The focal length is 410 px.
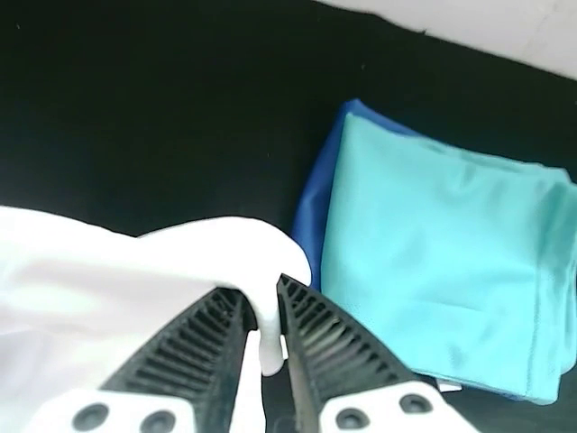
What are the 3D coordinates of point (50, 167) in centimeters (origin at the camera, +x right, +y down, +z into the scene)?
(-15.2, -3.0, 25.0)

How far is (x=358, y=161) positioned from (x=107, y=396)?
19.9 centimetres

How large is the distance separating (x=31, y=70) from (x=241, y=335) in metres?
0.254

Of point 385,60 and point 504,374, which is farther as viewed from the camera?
point 385,60

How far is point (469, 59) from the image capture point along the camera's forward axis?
0.350 meters

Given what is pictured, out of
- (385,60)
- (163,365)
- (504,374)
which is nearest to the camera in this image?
(163,365)

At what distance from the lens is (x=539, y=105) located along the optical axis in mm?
352

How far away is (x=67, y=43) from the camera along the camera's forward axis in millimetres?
275

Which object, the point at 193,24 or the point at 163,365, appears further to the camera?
the point at 193,24

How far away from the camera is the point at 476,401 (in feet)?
0.867

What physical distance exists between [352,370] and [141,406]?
0.141ft

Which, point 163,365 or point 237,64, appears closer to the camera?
point 163,365

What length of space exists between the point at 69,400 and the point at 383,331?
0.559 feet

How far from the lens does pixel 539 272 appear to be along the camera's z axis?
0.256 meters

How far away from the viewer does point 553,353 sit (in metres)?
0.243

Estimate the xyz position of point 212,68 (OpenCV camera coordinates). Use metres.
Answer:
(-0.063, -0.107, 0.294)

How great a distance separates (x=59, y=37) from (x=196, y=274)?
0.240 m

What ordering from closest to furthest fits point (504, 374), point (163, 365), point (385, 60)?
point (163, 365) < point (504, 374) < point (385, 60)

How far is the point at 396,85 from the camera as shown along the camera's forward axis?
326 millimetres

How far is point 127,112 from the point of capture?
0.270 meters

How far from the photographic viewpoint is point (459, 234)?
25.2cm

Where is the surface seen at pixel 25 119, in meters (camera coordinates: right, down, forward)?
(-0.171, -0.061, 0.255)

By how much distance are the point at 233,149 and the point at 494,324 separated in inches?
7.82
